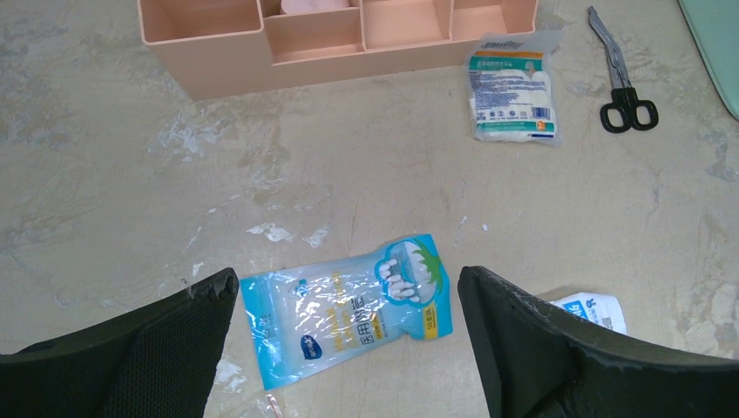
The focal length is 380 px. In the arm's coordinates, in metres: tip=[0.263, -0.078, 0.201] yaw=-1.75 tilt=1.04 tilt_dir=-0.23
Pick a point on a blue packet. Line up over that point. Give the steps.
Blue packet: pixel (332, 308)
Spot straight below the gripper: (344, 283)
Error right in the picture ~ -0.009 m
Error up in the picture ~ -0.021 m
Picture right, in the arm's axes = (cos(yaw), sin(yaw)) = (cos(-1.75), sin(-1.75)) = (-0.178, -0.984)
Picture up, in the arm's axes = (-sin(yaw), cos(yaw)) = (0.984, -0.178)
Move = error right * picture right + error up * picture up = -0.009 * (-0.178, -0.984) + (-0.021) * (0.984, -0.178) = (-0.019, 0.013) m
Goal = tip + move = (0.263, -0.078) + (-0.019, 0.013) = (0.244, -0.065) m
Length of the move = sqrt((-0.019)**2 + 0.013**2) = 0.023 m
Already lined up (within 0.02 m)? 0.023 >= 0.02, so no
